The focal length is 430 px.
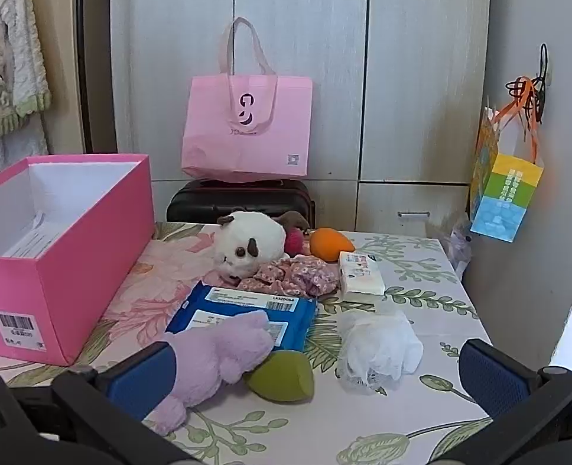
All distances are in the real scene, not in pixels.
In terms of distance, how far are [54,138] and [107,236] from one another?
43.46 inches

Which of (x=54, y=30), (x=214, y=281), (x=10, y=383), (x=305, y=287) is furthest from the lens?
(x=54, y=30)

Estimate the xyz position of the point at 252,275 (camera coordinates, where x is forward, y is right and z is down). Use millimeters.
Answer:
(465, -35, 46)

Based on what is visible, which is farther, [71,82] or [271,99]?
[71,82]

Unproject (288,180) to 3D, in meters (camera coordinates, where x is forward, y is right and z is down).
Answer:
(1.161, 0.005, -0.136)

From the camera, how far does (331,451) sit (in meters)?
0.28

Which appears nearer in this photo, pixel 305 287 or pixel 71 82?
pixel 305 287

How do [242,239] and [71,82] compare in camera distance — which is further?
[71,82]

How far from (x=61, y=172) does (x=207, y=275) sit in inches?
10.74

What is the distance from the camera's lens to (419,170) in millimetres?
1232

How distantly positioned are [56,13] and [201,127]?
0.67m

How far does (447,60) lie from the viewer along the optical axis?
1090mm

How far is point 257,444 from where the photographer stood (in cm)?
28.8

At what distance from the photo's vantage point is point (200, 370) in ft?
1.01

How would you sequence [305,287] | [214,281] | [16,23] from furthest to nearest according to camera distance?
[16,23] > [214,281] > [305,287]

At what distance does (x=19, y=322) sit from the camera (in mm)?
323

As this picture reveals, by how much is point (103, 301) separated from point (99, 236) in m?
0.07

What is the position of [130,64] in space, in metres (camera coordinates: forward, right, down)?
(1.108, -0.434, -0.464)

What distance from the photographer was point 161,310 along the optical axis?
1.423 feet

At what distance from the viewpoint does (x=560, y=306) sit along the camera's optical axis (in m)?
0.69

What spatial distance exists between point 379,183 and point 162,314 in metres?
0.94

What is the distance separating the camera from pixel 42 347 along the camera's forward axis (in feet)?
1.10

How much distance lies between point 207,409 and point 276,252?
20.4 centimetres
